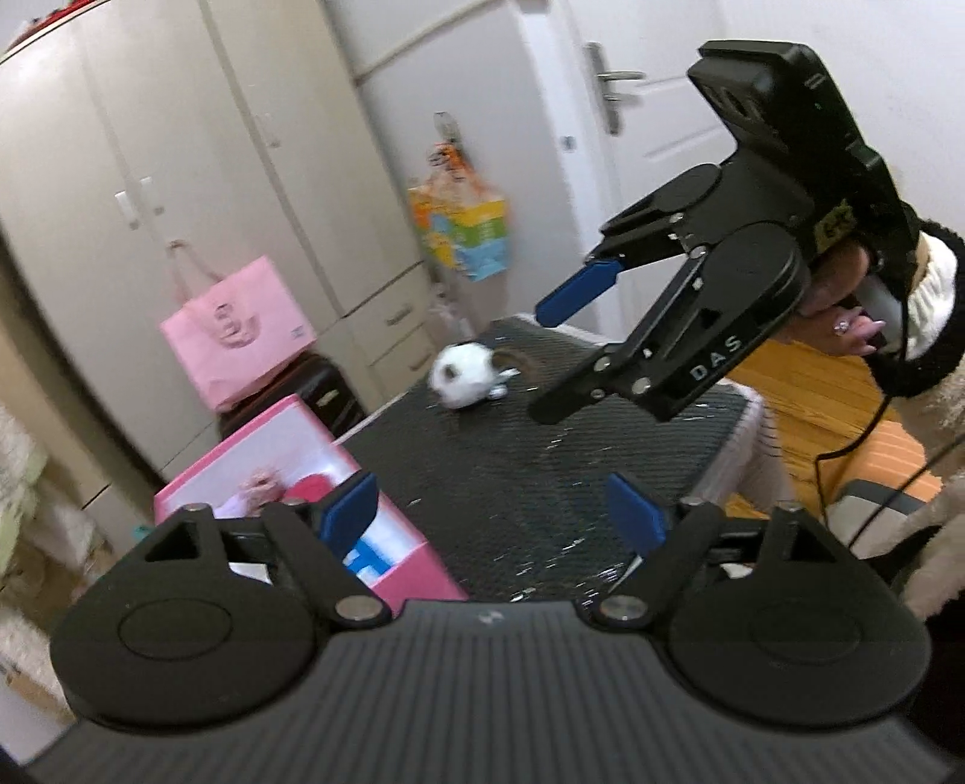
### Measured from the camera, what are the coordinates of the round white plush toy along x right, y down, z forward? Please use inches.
(-1.0, 0.2, 19.4)

